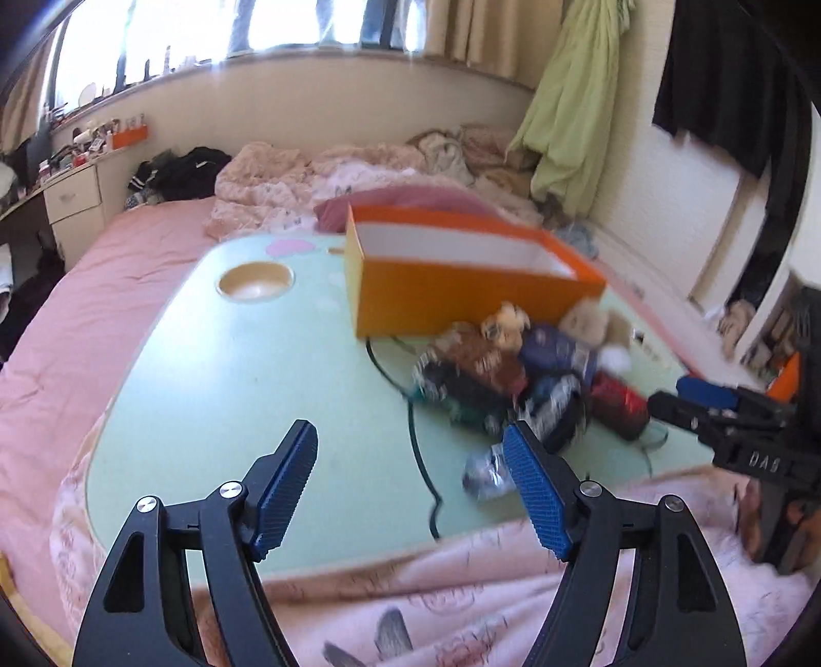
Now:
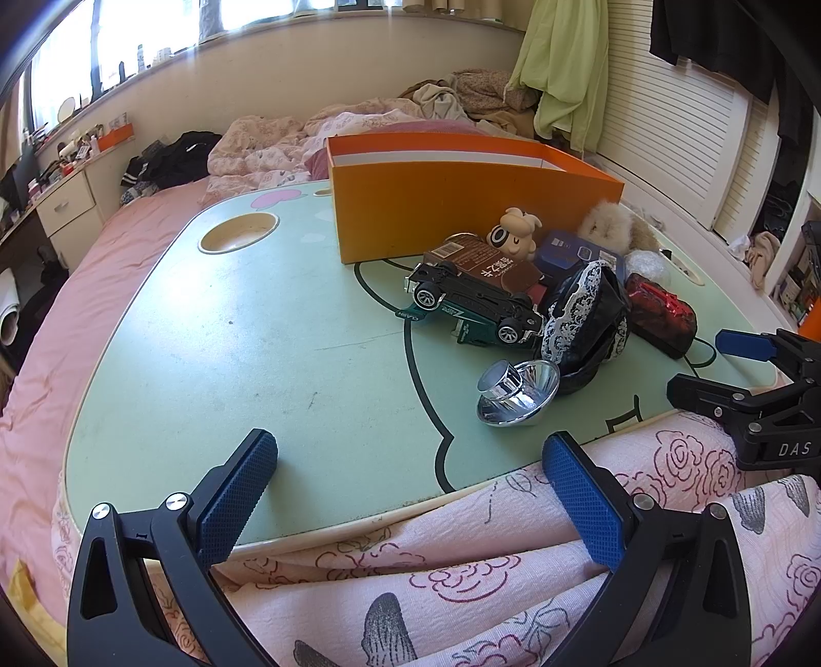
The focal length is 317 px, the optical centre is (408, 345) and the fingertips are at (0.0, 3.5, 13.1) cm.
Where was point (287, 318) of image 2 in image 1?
[307, 385]
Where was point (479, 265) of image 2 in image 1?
[474, 360]
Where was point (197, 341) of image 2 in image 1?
[222, 392]
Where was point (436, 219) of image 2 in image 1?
[441, 308]
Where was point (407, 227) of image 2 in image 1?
[416, 315]
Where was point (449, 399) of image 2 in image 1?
[441, 471]
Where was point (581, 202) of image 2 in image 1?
[566, 298]
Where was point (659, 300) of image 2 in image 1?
[619, 394]
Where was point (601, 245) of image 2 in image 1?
[578, 338]
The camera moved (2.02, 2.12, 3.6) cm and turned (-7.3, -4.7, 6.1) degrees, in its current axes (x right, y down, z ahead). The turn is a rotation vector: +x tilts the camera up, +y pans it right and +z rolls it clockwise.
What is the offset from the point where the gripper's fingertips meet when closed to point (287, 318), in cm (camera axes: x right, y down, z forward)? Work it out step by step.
Same point in image 1: (307, 385)
Lens distortion: small
Without the rotation = (307, 385) rotated by (7.3, 4.7, -6.1) degrees = (338, 353)
Disparity in x = 338 - 287 = 51 px
Pixels from centre = 338 - 408 = -70 px
Depth = (focal length * move right - pixels from centre * move ahead) / disparity = (317 * 2.02 - (-70) * 3.6) / 51 = (640.34 - (-252)) / 51 = 892.34 / 51 = 17.5 cm
Right of the camera: about -7.0 cm
Down from the camera: about -1.5 cm
Offset = (right, down, depth) - fingertips = (-7.0, -1.5, 17.5) - (0.0, 3.5, 13.1) = (-7.0, -5.0, 4.4) cm
Between the fingers? no
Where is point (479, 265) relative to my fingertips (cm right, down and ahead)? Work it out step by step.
Same point in image 1: (474, 360)
Lens distortion: small
Without the rotation = (474, 360) rotated by (7.3, 4.7, -6.1) degrees = (501, 311)
Disparity in y = 311 - 265 = 46 px
Pixels from centre = 311 - 345 = -34 px
Depth = (focal length * move down - pixels from centre * move ahead) / disparity = (317 * 2.12 - (-34) * 3.6) / 46 = (672.04 - (-122.4)) / 46 = 794.44 / 46 = 17.3 cm
Right of the camera: about 4.0 cm
Down from the camera: about -4.5 cm
Offset = (right, down, depth) - fingertips = (4.0, -4.5, 17.3) - (0.0, 3.5, 13.1) = (4.0, -8.0, 4.2) cm
Between the fingers? no
